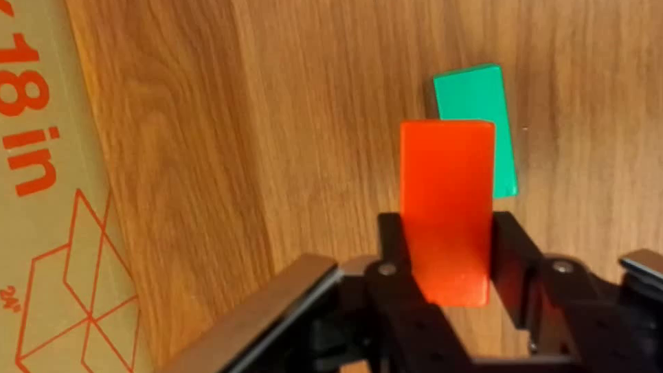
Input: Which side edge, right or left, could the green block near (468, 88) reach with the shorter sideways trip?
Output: right
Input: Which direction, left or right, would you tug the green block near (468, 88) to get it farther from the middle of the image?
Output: right
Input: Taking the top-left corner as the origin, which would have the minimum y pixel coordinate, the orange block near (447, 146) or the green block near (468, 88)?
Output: the green block
